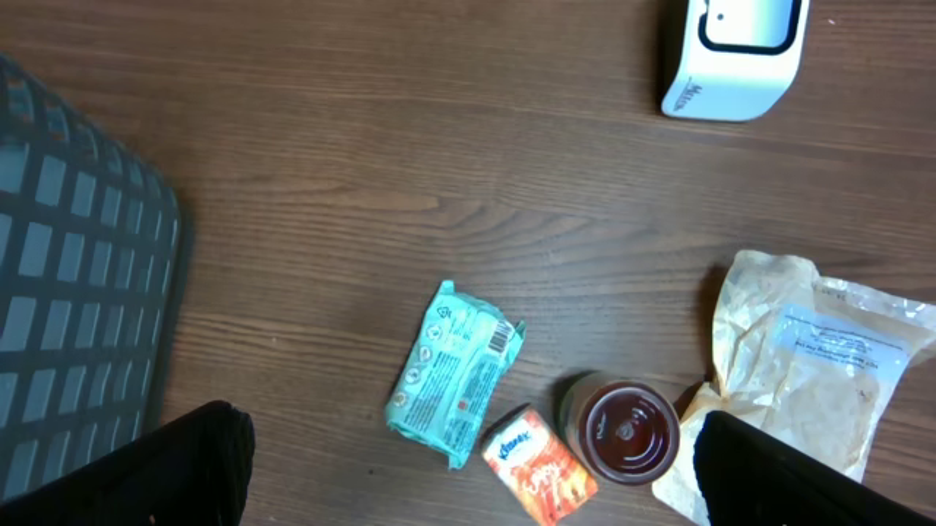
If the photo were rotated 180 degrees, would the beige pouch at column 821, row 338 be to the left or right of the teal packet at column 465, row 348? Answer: left
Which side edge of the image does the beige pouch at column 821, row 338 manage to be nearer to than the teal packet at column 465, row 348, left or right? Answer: right
